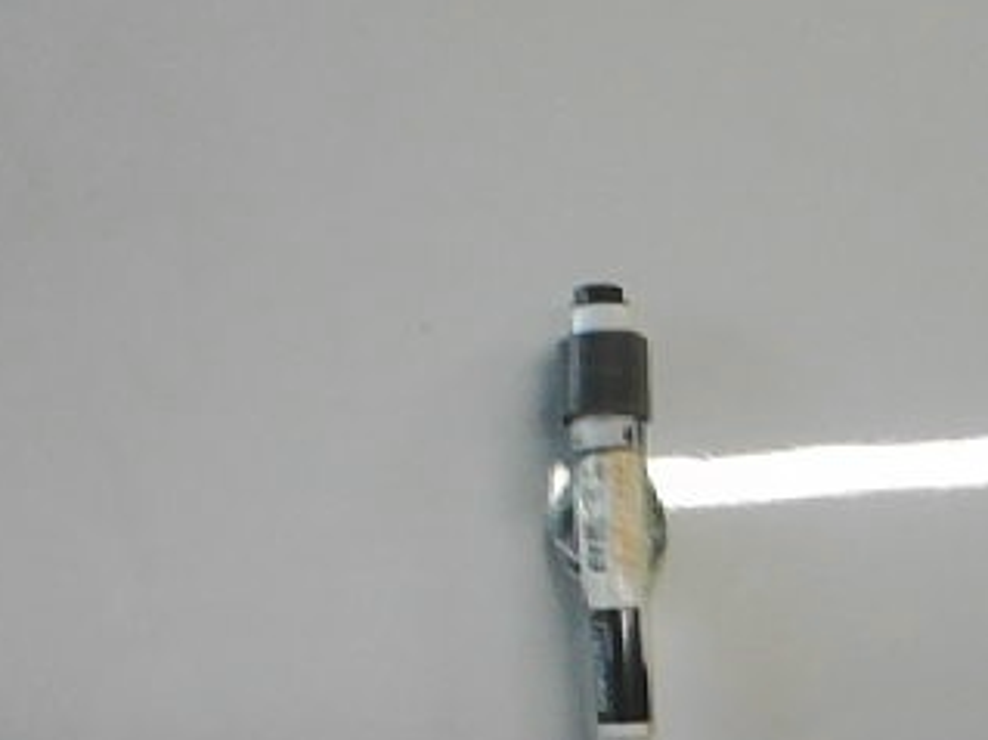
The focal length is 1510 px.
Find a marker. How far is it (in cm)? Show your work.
Position in the image: (605, 515)
Edges: (559, 544), (661, 544)
Apparent size = 661 - 559 = 102 px
Actual size ≈ 2.6 cm
Distance from the camera = focal length * actual size / apparent size = 1510 * 2.6 / 102 = 38.5 cm
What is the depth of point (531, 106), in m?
0.40
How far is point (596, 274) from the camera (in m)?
0.40
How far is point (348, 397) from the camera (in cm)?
39.5
